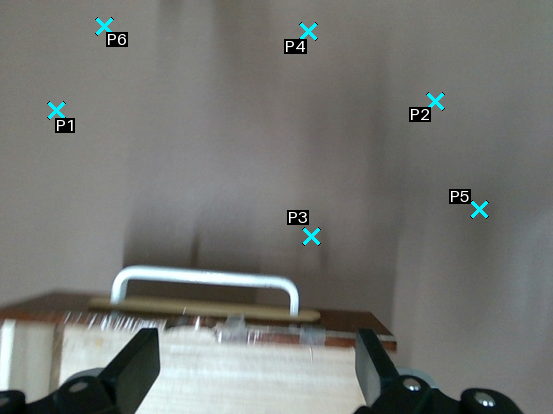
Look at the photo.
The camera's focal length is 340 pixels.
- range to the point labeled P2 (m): 0.43
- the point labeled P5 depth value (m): 0.44
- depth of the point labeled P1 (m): 0.44
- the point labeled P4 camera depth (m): 0.43
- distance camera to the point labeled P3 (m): 0.44
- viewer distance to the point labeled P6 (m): 0.43
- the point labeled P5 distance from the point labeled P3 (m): 0.23
